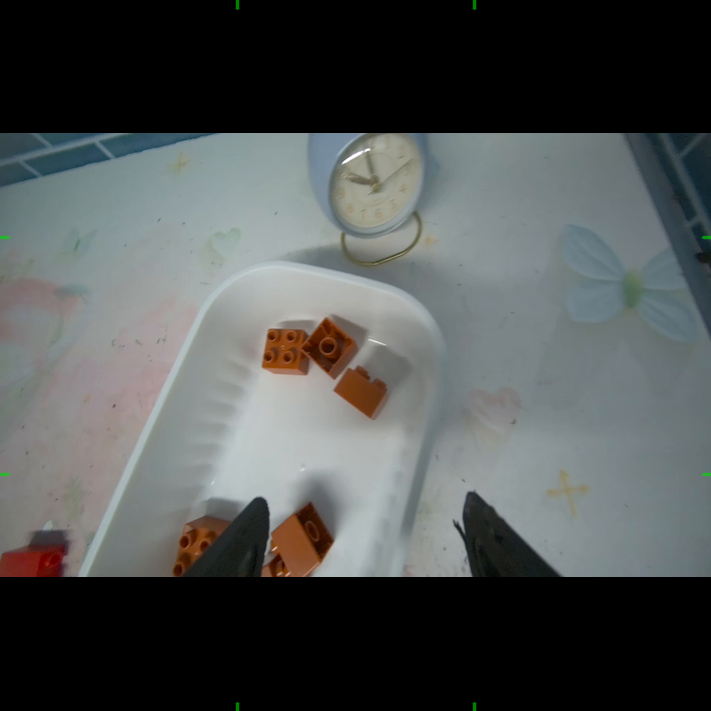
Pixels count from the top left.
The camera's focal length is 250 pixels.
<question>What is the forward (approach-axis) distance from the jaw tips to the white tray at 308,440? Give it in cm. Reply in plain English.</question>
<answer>Moving straight along its axis, the tool tip reaches the level of the white tray at 308,440 after 9.1cm.</answer>
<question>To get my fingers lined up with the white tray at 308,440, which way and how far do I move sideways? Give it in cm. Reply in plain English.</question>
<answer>The lateral offset of the white tray at 308,440 from the gripper fingertips is 4.0cm left.</answer>
